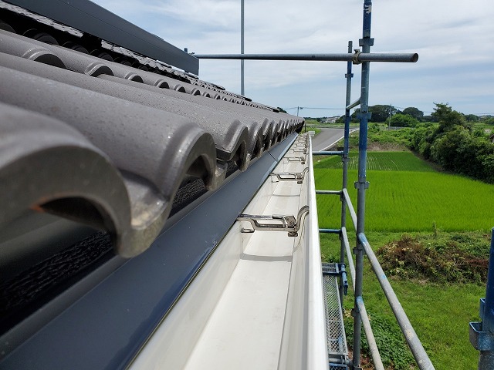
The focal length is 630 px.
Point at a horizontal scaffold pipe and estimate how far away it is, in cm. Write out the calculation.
Position in the image: (316, 57)
Edge pixels: (192, 54), (417, 57)
Span in pixels = sqrt((417 - 192)**2 + (57 - 54)**2) = 225 px
Actual span ~ 147.2 cm
Distance = focal length * actual span / span in pixels = 630 * 147.2 / 225 = 412.2 cm
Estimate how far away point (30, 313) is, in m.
2.405
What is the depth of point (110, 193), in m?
2.289
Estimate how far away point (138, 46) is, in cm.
431.7
